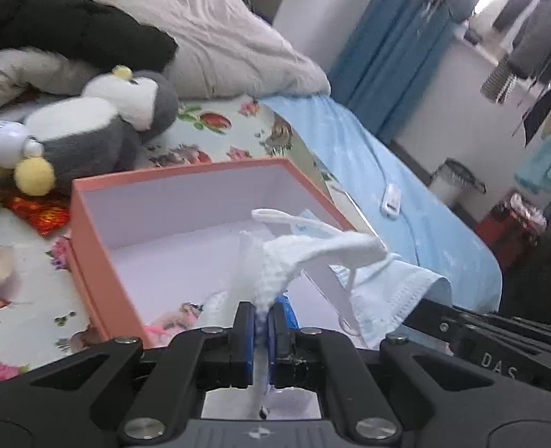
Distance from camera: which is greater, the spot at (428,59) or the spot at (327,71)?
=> the spot at (327,71)
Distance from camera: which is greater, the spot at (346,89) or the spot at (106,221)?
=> the spot at (346,89)
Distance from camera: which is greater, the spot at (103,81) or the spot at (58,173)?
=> the spot at (103,81)
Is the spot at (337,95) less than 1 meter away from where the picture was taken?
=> no
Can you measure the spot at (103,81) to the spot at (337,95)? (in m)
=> approximately 2.36 meters
